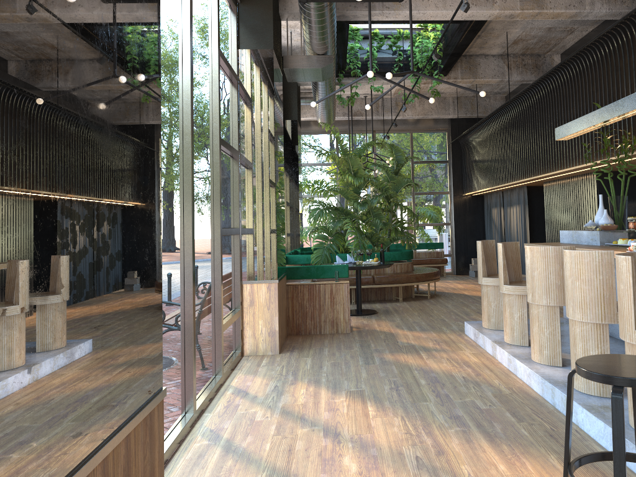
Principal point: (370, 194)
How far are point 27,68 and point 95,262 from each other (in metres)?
0.52

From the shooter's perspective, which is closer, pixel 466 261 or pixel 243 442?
pixel 243 442

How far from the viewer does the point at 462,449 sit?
3.23 meters

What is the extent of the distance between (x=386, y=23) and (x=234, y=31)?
7.63ft

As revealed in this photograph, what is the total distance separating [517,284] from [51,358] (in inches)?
186

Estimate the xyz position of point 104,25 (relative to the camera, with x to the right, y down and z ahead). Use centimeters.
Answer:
(-73, -46, 151)

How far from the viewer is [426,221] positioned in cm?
1431

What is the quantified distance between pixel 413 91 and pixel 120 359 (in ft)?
15.2

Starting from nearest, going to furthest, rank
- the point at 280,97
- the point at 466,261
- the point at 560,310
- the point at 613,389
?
the point at 613,389 < the point at 280,97 < the point at 560,310 < the point at 466,261

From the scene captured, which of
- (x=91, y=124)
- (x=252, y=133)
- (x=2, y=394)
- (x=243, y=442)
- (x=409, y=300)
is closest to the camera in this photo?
(x=2, y=394)

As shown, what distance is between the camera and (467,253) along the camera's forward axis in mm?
14101

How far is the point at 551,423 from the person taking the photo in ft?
11.8

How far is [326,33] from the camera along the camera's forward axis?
6.29m

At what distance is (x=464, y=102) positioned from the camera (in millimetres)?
13659

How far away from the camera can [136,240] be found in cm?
172

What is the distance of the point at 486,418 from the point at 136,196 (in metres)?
2.93

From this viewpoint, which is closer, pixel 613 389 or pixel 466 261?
pixel 613 389

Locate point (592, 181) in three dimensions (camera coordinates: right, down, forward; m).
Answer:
(3.31, -0.19, 8.22)

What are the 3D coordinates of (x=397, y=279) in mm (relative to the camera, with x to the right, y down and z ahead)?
(454, 1450, 9362)

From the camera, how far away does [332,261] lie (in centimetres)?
976

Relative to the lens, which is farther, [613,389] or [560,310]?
[560,310]

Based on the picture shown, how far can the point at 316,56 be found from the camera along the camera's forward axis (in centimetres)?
699

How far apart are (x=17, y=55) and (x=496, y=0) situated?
6.66m
